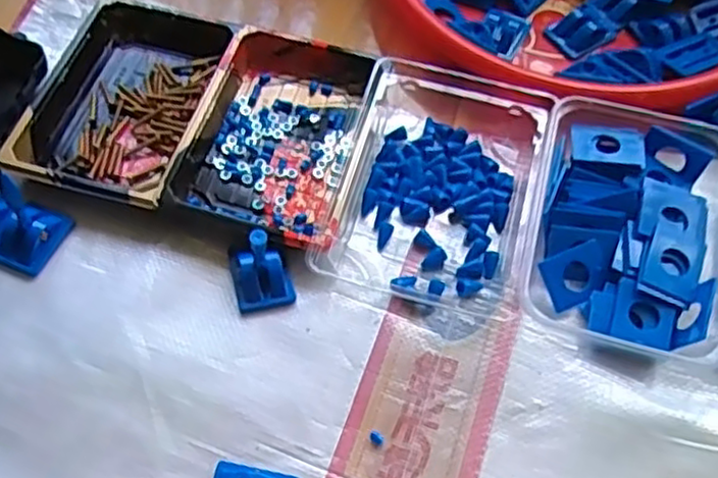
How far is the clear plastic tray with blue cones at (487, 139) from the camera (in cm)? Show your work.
Edge pixels: (428, 68), (382, 305)
True span ≈ 14.9 cm
Apparent span = sqrt((428 - 382)^2 + (305 - 68)^2) = 241 px
Focal length ≈ 720 px
Depth = focal length * true span / apparent span = 720 * 14.9 / 241 = 44.5 cm
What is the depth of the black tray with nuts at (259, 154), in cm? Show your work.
Edge pixels: (307, 40), (252, 227)
True span ≈ 12.6 cm
Apparent span = sqrt((307 - 252)^2 + (227 - 40)^2) = 195 px
Depth = focal length * true span / apparent span = 720 * 12.6 / 195 = 46.5 cm
